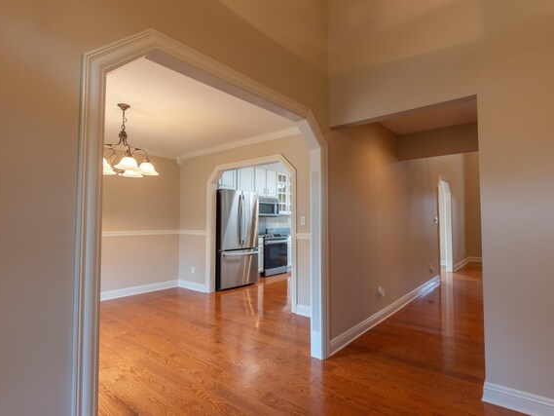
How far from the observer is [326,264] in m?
2.66

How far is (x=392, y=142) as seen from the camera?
4063mm

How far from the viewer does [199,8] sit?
1704mm

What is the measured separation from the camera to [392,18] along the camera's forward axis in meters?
2.47

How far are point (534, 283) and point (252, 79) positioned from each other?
230 cm

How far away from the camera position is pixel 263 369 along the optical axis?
8.06 feet

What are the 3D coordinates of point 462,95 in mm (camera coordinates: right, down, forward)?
(1372, -825, 2096)

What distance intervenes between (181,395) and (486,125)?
290cm

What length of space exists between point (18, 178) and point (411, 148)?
4.28m

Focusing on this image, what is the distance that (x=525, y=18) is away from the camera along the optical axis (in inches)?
73.7

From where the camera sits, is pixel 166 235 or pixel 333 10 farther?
pixel 166 235

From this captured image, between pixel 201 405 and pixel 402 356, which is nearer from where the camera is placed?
pixel 201 405

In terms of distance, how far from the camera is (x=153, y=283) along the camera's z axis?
5274mm

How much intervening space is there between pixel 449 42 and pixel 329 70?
1051 millimetres

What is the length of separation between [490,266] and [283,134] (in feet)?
9.62

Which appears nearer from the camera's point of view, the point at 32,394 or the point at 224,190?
the point at 32,394

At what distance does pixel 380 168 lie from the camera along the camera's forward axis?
12.0ft

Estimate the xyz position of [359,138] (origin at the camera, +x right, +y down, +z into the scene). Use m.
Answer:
(0.94, -0.78, 3.26)

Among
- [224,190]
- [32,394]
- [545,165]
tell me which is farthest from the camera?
[224,190]

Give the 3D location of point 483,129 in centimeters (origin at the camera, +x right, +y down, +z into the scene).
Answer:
(146, -56, 200)

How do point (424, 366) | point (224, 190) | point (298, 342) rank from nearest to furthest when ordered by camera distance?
point (424, 366) → point (298, 342) → point (224, 190)

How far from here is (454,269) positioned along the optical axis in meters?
6.74

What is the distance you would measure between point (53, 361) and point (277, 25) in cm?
244
